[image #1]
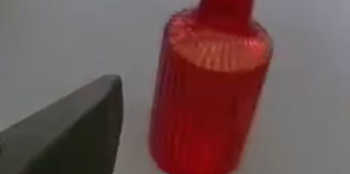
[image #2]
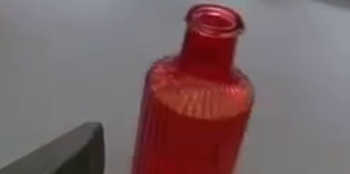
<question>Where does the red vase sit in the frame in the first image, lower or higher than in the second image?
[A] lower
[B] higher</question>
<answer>B</answer>
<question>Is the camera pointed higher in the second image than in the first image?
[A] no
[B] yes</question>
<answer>B</answer>
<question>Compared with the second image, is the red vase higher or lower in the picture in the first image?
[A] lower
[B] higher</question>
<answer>B</answer>
